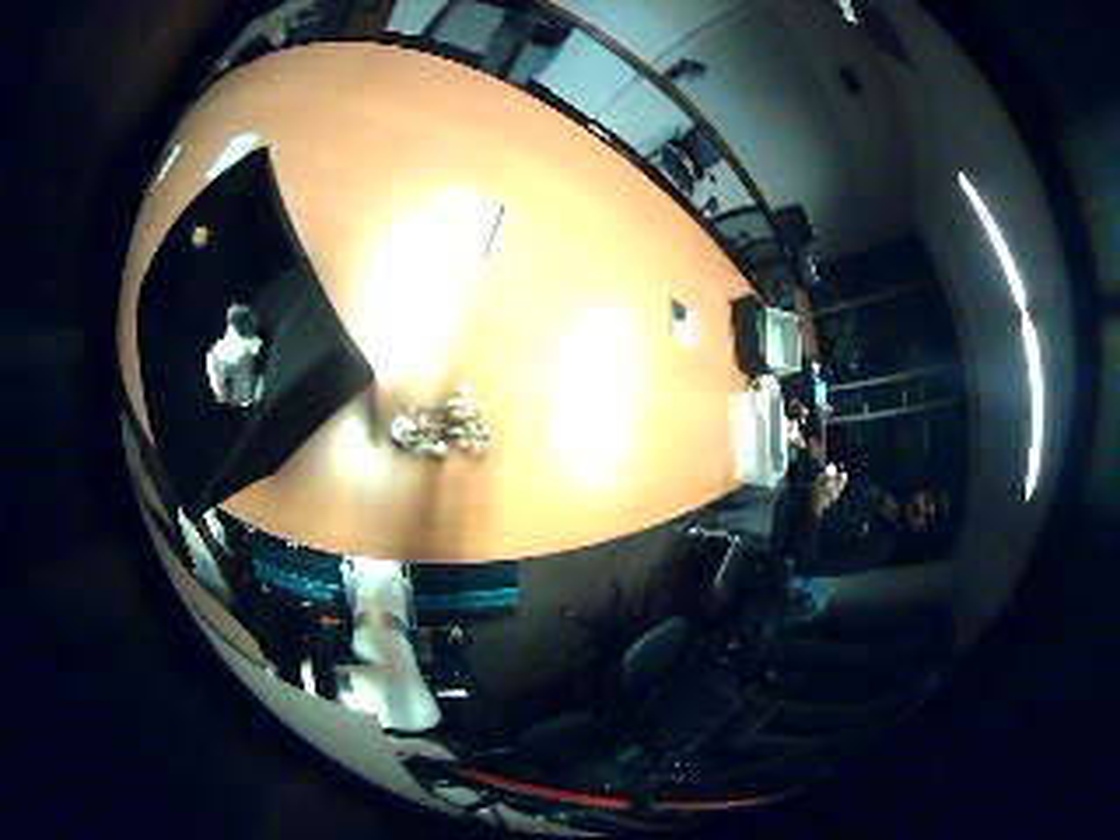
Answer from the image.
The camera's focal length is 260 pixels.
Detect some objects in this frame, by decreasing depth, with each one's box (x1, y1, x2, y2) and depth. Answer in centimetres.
1. black office chair: [658, 140, 696, 196], 200.6 cm
2. black office chair: [676, 126, 721, 178], 188.1 cm
3. white box: [763, 308, 802, 374], 130.8 cm
4. white box: [728, 374, 788, 490], 98.5 cm

